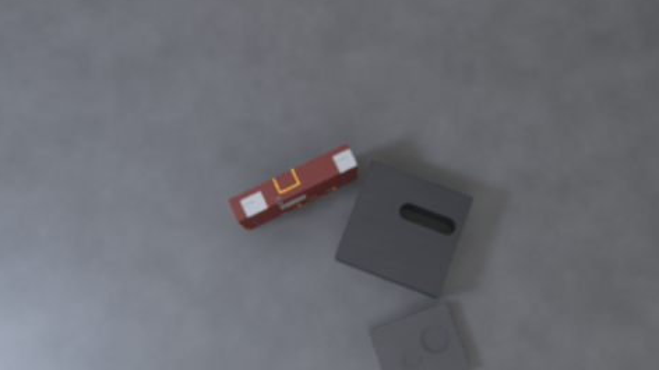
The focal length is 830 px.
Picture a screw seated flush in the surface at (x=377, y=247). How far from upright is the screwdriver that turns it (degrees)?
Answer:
Around 0°.
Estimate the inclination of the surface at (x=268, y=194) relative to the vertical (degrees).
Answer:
Around 90°.
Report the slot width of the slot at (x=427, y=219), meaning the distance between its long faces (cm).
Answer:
Around 2.2 centimeters.
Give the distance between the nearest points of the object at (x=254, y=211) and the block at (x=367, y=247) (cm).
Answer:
Around 1.2 centimeters.
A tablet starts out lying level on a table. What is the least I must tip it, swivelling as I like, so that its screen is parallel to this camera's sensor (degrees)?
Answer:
Around 10°.
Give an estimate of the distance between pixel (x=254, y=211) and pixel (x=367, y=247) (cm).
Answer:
Around 14.5 centimeters.
